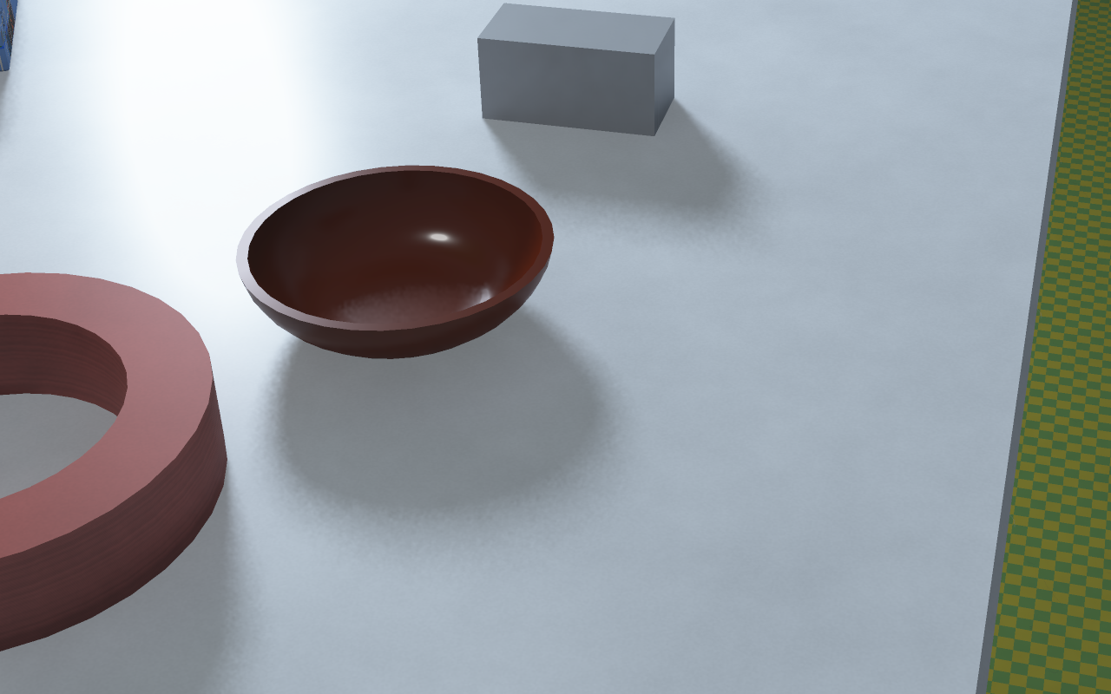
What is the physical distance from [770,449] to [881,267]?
0.289 ft

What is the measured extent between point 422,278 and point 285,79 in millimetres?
145

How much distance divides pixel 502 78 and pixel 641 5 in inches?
3.96

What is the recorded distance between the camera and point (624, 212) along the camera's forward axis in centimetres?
50.0

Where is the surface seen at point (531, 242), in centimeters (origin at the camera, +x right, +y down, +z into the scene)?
(-0.6, -2.8, 45.8)

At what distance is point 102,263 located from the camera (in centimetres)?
48.6

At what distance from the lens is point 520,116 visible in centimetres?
54.8

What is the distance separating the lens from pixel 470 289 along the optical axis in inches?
18.16

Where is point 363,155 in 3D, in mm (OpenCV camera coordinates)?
(-60, -59, 534)

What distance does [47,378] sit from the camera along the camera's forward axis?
432 mm

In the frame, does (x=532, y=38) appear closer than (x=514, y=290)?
No

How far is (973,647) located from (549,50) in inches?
9.93

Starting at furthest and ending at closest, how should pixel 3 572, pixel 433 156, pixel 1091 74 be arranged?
pixel 1091 74 > pixel 433 156 > pixel 3 572

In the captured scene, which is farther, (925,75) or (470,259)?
(925,75)

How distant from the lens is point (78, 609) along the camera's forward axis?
14.32 inches

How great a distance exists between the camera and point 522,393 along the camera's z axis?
16.87 inches

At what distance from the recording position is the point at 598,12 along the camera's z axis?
54.9 centimetres
